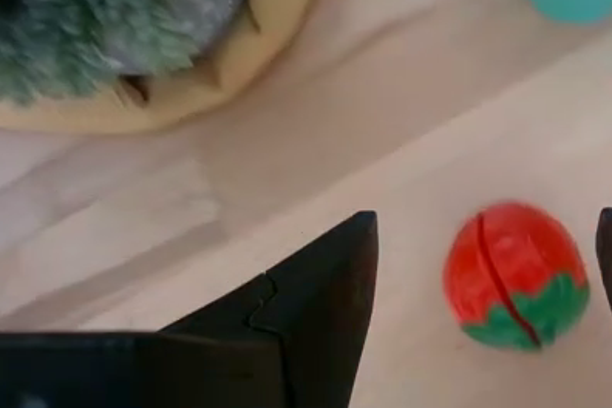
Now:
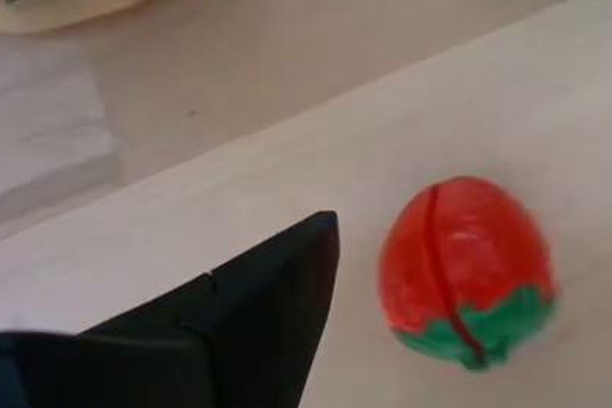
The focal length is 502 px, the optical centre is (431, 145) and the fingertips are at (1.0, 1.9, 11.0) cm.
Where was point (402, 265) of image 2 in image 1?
[463, 272]
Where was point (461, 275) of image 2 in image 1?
[510, 273]
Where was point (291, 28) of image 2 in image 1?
[352, 102]
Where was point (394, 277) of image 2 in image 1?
[458, 282]
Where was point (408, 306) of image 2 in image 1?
[472, 303]
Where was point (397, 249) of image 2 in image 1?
[458, 260]
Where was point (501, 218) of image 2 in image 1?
[536, 227]
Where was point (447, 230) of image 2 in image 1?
[495, 240]
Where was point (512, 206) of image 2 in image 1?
[544, 218]
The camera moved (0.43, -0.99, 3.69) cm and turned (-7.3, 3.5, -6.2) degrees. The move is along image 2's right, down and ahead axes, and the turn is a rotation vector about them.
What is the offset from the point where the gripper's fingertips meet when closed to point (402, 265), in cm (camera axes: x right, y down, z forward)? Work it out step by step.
In image 1: (463, 272)
Lens distortion: small
With the camera's turn undone = (463, 272) rotated by (7.3, -3.5, 6.2) degrees = (422, 207)
Parallax in y = 207 - 265 = -58 px
Pixels from centre = 207 - 145 = 62 px
Depth = (focal length * move down - pixels from centre * move ahead) / parallax = (502 * (-0.99) - 62 * 3.69) / (-58) = (-496.98 - 228.78) / (-58) = -725.76 / (-58) = 12.5 cm
Right of the camera = (x - centre x) * depth / focal length = (402 - 431) * 12.5 / 502 = -0.7 cm
Down from the camera = (y - centre y) * depth / focal length = (265 - 145) * 12.5 / 502 = 3.0 cm
From the fingertips = (right, down, depth) - fingertips = (-0.7, 3.0, 12.5) - (1.0, 1.9, 11.0) = (-1.7, 1.1, 1.5) cm
Between the fingers? maybe
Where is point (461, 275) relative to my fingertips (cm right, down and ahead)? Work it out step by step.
In image 1: (510, 273)
Lens distortion: small
With the camera's turn undone = (510, 273) rotated by (7.3, -3.5, 6.2) degrees = (467, 212)
Parallax in y = 212 - 275 = -63 px
Pixels from centre = 212 - 145 = 67 px
Depth = (focal length * move down - pixels from centre * move ahead) / parallax = (502 * (-0.99) - 67 * 3.69) / (-63) = (-496.98 - 247.23) / (-63) = -744.21 / (-63) = 11.8 cm
Right of the camera = (x - centre x) * depth / focal length = (461 - 431) * 11.8 / 502 = 0.7 cm
Down from the camera = (y - centre y) * depth / focal length = (275 - 145) * 11.8 / 502 = 3.1 cm
From the fingertips = (right, down, depth) - fingertips = (0.7, 3.1, 11.8) - (1.0, 1.9, 11.0) = (-0.3, 1.2, 0.8) cm
Between the fingers? maybe
